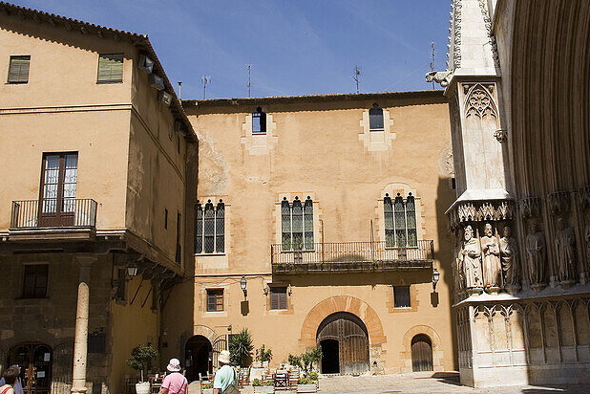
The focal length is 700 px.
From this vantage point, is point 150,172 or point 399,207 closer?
point 150,172

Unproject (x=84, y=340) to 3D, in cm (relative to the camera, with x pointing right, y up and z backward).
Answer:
(-604, -411, -2099)

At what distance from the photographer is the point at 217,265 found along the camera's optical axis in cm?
2989

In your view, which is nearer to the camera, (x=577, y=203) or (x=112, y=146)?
(x=577, y=203)

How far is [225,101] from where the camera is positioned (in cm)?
3102

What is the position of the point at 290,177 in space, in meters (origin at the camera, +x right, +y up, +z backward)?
(-0.16, 0.87, -30.33)

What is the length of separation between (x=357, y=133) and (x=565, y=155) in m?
14.0

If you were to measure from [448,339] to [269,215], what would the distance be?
8.93 m

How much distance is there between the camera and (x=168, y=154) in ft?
89.3

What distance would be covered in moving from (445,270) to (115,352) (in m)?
13.5

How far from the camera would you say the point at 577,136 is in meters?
16.8

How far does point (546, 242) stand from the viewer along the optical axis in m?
17.3

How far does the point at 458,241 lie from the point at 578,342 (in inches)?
178

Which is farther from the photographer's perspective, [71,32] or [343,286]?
[343,286]

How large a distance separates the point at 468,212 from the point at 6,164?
1398 centimetres

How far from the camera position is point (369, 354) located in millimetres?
28564

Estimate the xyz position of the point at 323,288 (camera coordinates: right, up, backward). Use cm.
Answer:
(119, -372, -2912)

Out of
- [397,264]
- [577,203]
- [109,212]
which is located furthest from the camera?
[397,264]

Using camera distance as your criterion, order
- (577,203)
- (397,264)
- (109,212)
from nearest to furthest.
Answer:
1. (577,203)
2. (109,212)
3. (397,264)

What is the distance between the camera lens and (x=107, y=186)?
21.5 meters

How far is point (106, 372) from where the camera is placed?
71.3ft

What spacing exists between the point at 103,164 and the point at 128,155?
767 mm

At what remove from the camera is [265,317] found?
2898 cm
